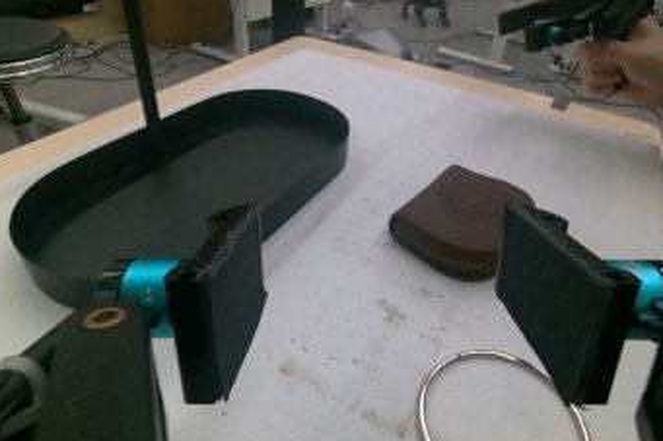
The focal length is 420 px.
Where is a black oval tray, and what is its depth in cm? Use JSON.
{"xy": [119, 204], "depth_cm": 32.7}
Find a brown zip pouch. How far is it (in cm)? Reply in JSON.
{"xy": [448, 224], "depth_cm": 30.2}
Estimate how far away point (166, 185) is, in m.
0.351
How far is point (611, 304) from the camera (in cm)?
7.0
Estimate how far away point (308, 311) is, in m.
0.266
